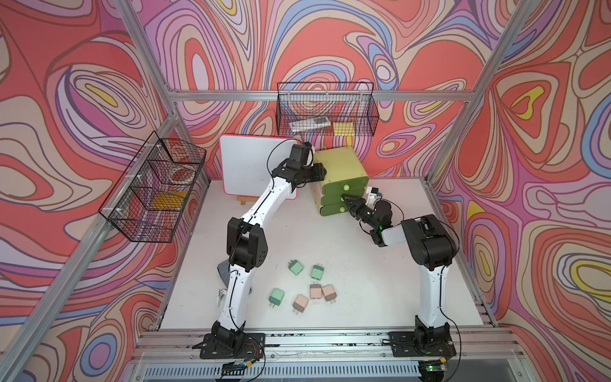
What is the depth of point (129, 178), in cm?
70.9
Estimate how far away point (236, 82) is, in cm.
89.1
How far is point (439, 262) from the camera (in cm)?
61.1
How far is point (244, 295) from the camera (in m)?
0.624
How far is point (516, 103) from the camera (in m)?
0.745
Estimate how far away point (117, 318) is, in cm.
68.5
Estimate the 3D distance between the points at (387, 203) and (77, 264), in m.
0.884
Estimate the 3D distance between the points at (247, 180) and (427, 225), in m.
0.745
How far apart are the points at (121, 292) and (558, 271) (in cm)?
123.6
